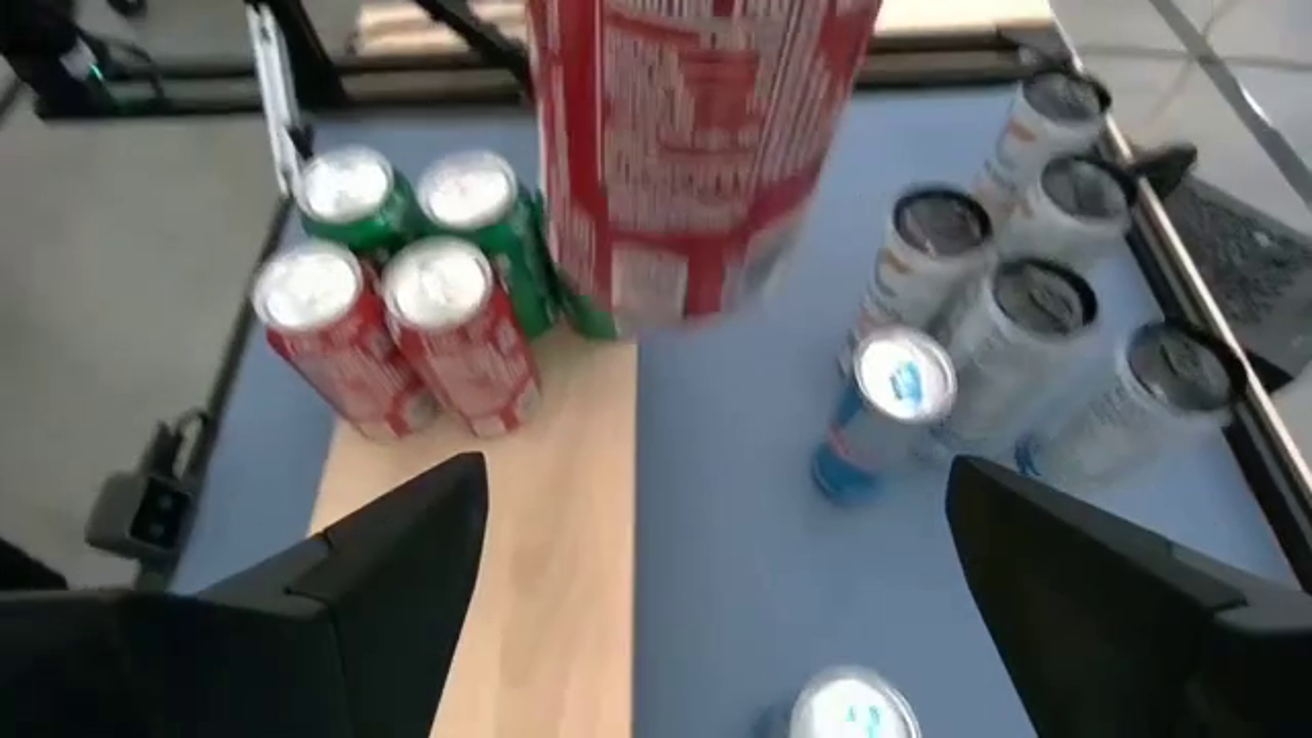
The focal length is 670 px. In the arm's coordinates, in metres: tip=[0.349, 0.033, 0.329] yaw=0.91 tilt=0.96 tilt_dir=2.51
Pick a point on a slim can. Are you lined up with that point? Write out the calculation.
Slim can: at (935, 253)
Where the gripper would land if lowered vertically: (705, 727)
Gap right in the picture ≈ 0.130 m
Gap up in the picture ≈ 0.212 m
Picture right, in the arm's axes = (cos(yaw), sin(yaw)) = (cos(0.91), sin(0.91)) = (0.614, 0.790)
Picture up, in the arm's axes = (-sin(yaw), cos(yaw)) = (-0.790, 0.614)
Move = gap right · picture right + gap up · picture up = 0.130 · (0.614, 0.790) + 0.212 · (-0.790, 0.614) = (-0.088, 0.233) m
New position = tip + move = (0.349, 0.033) + (-0.088, 0.233) = (0.261, 0.266) m
Distance to move = √((-0.088)² + 0.233²) = 0.249 m
Lined up (within 0.02 m)? 0.249 ≥ 0.02, so no
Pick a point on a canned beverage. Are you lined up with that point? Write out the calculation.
Canned beverage: at (316, 300)
Where the gripper would land if lowered vertically: (705, 727)
Gap right in the picture ≈ -0.192 m
Gap up in the picture ≈ 0.169 m
Picture right, in the arm's axes = (cos(yaw), sin(yaw)) = (cos(0.91), sin(0.91)) = (0.614, 0.790)
Picture up, in the arm's axes = (-sin(yaw), cos(yaw)) = (-0.790, 0.614)
Move = gap right · picture right + gap up · picture up = -0.192 · (0.614, 0.790) + 0.169 · (-0.790, 0.614) = (-0.251, -0.048) m
New position = tip + move = (0.349, 0.033) + (-0.251, -0.048) = (0.098, -0.015) m
Distance to move = √((-0.251)² + (-0.048)²) = 0.256 m
Lined up (within 0.02 m)? 0.256 ≥ 0.02, so no
